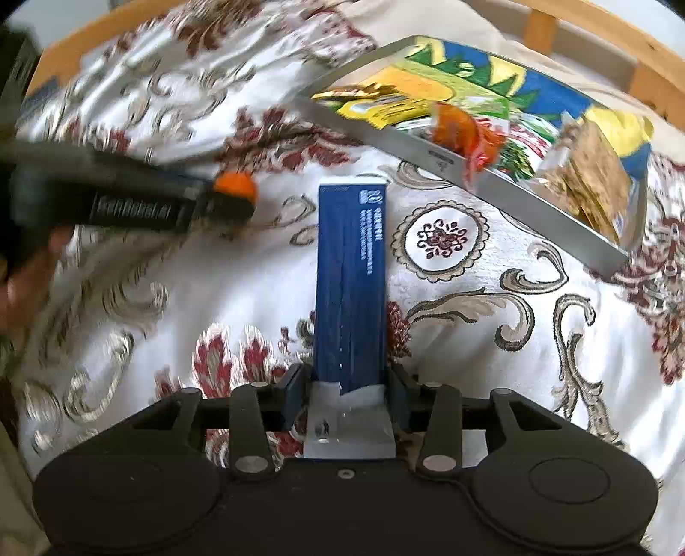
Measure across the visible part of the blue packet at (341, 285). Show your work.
True size: about 3.6 cm
Edge pixels: (316, 285), (385, 285)
Size in pixels = 385 - 316 = 69 px
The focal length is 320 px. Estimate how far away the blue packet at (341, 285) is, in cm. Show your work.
Depth = focal length * true size / size in pixels = 320 * 3.6 / 69 = 16.7 cm
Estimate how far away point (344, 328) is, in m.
0.153
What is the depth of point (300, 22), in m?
0.340
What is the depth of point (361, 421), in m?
0.125
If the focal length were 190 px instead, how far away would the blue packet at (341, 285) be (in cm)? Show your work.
Depth = focal length * true size / size in pixels = 190 * 3.6 / 69 = 9.9 cm
